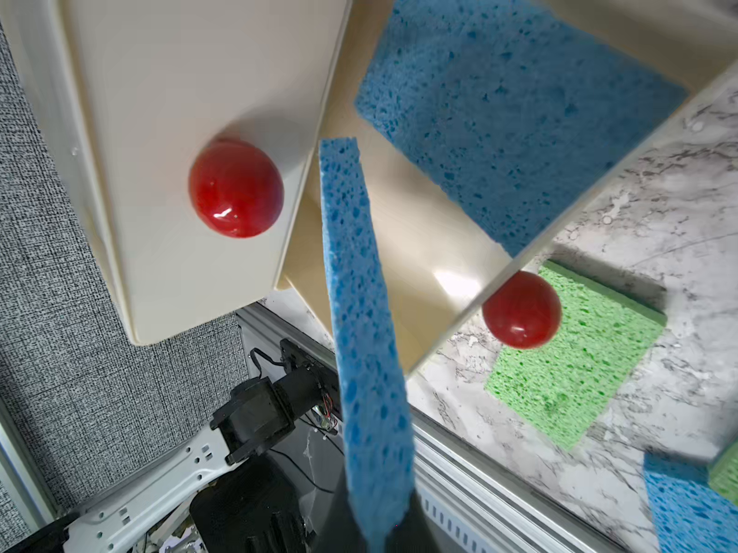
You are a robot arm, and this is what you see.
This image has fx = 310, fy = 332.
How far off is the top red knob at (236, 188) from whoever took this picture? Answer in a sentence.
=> In camera coordinates, the top red knob at (236, 188) has a depth of 9.7 cm.
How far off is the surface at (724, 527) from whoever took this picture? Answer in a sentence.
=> In camera coordinates, the surface at (724, 527) has a depth of 17.9 cm.
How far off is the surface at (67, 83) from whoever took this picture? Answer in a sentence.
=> In camera coordinates, the surface at (67, 83) has a depth of 7.4 cm.
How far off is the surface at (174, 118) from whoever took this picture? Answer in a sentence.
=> In camera coordinates, the surface at (174, 118) has a depth of 9.2 cm.
